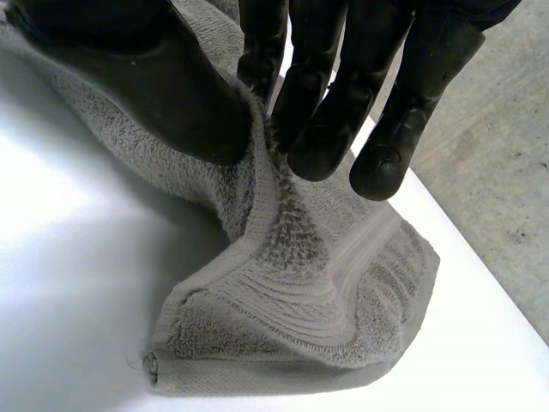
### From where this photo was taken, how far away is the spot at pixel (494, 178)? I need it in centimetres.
58.9cm

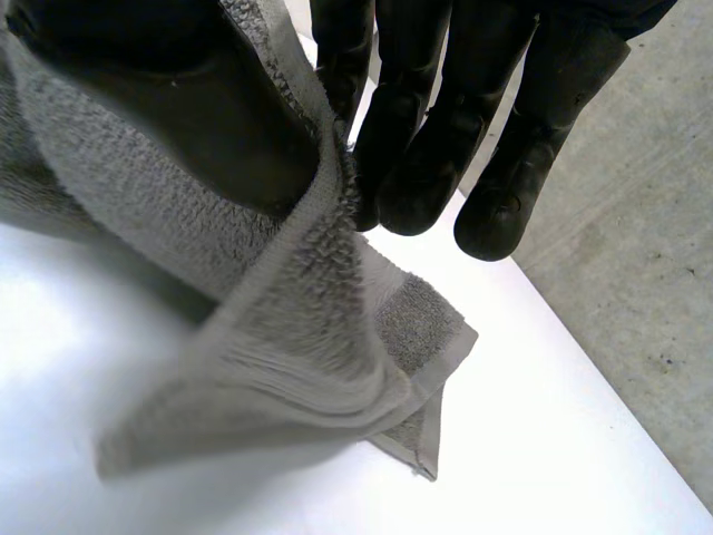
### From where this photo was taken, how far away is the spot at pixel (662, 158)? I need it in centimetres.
56.9cm

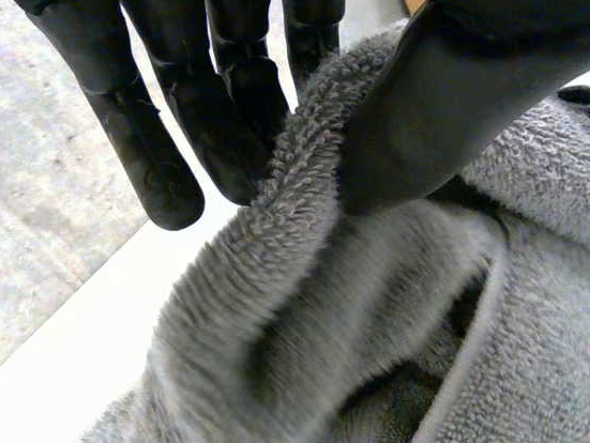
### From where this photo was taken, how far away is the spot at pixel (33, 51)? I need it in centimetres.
57.9cm

